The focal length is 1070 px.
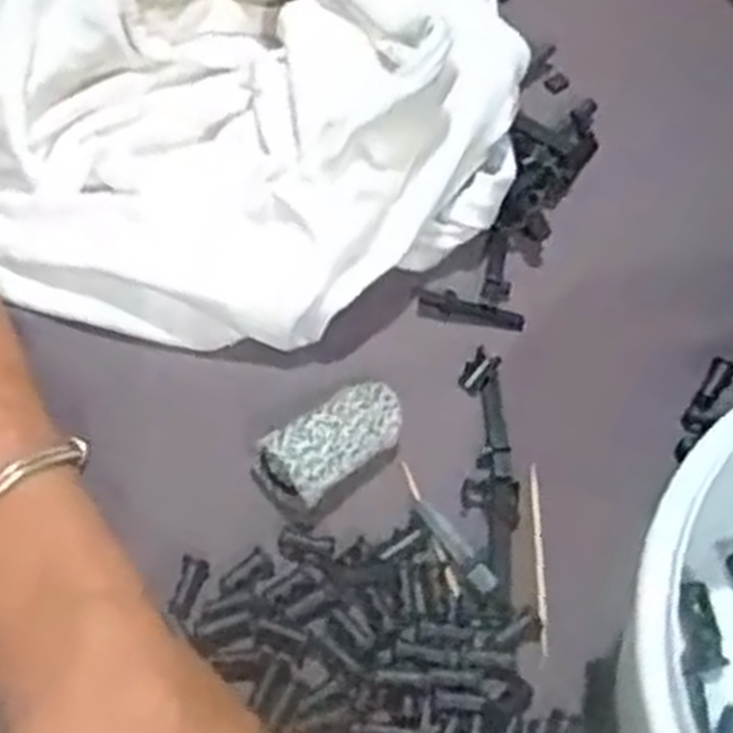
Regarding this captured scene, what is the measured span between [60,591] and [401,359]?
0.471 feet

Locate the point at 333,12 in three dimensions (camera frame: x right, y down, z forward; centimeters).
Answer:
(-1.1, -11.3, 35.0)

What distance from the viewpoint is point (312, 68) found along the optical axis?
0.345 meters

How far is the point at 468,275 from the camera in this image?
0.369 m

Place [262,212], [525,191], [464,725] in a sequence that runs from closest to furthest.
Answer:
[464,725] < [262,212] < [525,191]

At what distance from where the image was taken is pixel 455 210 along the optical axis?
35.6cm

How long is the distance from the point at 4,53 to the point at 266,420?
15.4 centimetres

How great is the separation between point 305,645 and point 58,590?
0.083 m

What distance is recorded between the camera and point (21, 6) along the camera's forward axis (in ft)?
1.205

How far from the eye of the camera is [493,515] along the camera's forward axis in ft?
1.067

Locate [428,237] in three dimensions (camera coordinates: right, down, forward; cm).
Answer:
(2.1, -4.3, 35.9)

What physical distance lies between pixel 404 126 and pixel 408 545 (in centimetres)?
12.8

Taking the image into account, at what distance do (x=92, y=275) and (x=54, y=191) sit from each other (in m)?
0.031

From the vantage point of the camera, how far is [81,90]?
359 millimetres

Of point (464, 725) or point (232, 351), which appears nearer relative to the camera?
point (464, 725)

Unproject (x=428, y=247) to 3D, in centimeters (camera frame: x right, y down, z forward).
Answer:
(2.1, -4.0, 36.0)

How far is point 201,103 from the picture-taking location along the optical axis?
0.362 metres

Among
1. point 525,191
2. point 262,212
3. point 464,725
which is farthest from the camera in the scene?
point 525,191

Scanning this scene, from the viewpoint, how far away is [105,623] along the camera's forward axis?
0.239m

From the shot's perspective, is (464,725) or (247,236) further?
(247,236)

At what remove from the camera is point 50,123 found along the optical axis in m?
0.359

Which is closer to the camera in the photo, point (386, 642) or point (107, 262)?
point (386, 642)
